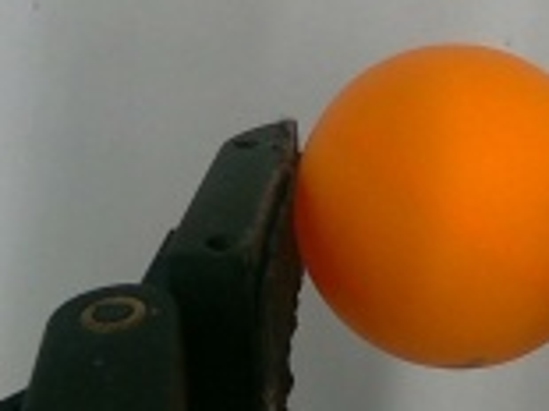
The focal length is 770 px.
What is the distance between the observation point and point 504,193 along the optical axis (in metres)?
0.072

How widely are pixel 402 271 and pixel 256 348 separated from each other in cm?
1.6

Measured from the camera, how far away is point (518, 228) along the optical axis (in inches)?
2.85

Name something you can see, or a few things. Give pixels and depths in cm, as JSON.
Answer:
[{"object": "orange ball", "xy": [455, 203], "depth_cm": 7.3}]

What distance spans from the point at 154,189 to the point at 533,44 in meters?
0.108

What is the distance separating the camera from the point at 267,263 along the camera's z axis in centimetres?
7.6

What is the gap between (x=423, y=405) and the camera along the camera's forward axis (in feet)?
0.655

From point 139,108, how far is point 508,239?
0.158m

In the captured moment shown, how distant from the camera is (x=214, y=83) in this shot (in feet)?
0.691

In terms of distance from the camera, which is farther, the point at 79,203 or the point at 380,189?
the point at 79,203

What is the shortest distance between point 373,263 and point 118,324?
0.97 inches

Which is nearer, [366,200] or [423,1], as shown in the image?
[366,200]

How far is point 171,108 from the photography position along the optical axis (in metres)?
0.214

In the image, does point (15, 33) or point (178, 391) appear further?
point (15, 33)

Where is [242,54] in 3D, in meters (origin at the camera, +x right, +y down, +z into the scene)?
(-0.008, -0.041, 0.208)

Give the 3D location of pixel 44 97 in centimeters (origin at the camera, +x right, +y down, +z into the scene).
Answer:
(-6.3, -3.1, 22.3)

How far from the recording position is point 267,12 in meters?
0.206

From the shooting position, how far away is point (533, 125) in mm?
76
